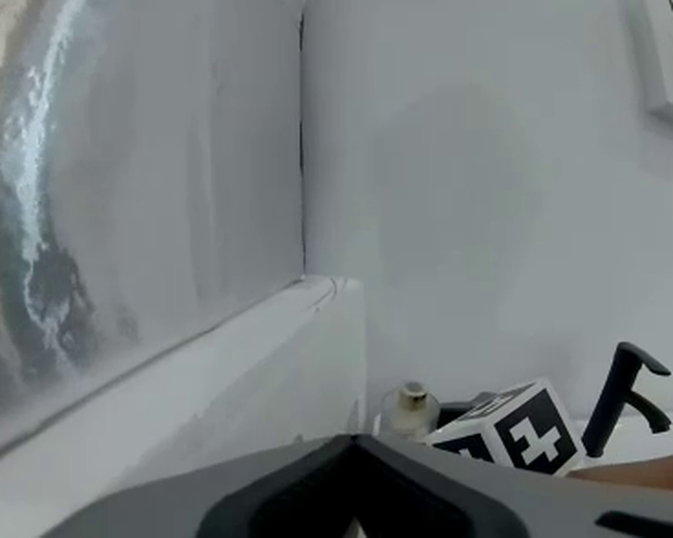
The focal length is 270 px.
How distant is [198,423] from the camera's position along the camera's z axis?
11.1 centimetres

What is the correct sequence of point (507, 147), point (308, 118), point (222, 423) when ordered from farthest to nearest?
point (308, 118), point (507, 147), point (222, 423)

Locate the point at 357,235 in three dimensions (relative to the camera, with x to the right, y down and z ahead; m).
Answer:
(0.030, -0.050, 0.403)

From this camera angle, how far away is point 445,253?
380 mm

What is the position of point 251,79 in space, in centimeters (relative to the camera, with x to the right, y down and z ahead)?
(-7.7, -17.2, 22.4)

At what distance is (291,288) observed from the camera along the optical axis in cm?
32.0

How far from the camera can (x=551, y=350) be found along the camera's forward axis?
35.7 centimetres

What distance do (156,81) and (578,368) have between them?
0.61m

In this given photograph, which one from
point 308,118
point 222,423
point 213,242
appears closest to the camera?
point 222,423

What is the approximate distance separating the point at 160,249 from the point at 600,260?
0.53 meters

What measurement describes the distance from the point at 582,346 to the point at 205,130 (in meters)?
0.56

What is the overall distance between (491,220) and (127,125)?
405 millimetres

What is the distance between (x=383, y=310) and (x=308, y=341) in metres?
0.20

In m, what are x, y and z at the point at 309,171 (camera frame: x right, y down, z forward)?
(-0.040, -0.146, 0.405)

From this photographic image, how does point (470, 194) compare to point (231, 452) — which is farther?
point (470, 194)

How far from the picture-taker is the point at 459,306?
0.39 m

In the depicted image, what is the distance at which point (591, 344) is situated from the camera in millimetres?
338

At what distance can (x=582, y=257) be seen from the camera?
330 millimetres

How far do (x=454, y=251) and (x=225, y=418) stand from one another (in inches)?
13.91

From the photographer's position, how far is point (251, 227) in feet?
0.80

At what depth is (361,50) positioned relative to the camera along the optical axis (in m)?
0.37

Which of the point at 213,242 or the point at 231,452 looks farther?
the point at 213,242

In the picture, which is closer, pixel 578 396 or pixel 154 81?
pixel 154 81
